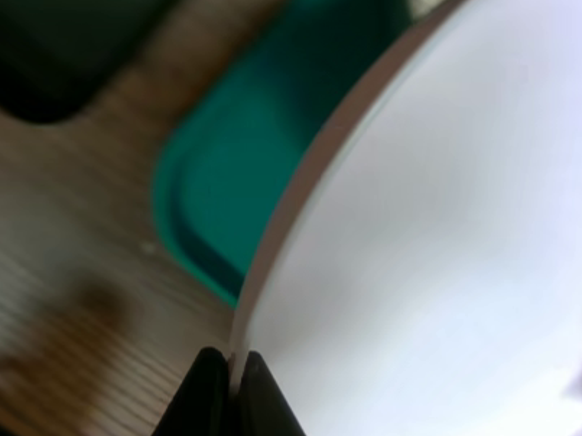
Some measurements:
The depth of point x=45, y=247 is 22 cm.
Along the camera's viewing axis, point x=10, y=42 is 20 cm out.
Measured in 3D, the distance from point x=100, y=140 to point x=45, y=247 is 6 cm.
